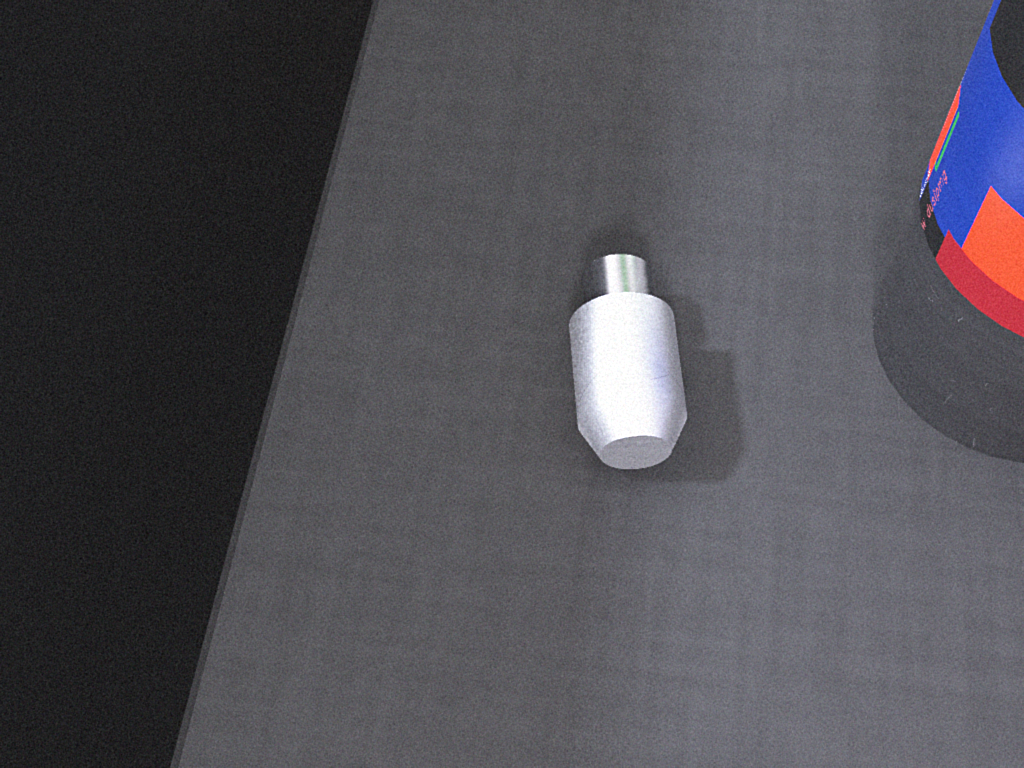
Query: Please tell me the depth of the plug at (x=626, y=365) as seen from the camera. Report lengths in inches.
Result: 10.5in.
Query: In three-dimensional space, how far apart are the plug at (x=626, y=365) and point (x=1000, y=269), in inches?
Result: 2.7in.
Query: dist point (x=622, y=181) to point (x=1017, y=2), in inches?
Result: 4.6in.
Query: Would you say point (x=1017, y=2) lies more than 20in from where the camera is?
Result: No.
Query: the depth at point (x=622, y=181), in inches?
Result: 12.5in.
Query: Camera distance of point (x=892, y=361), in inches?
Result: 11.2in.
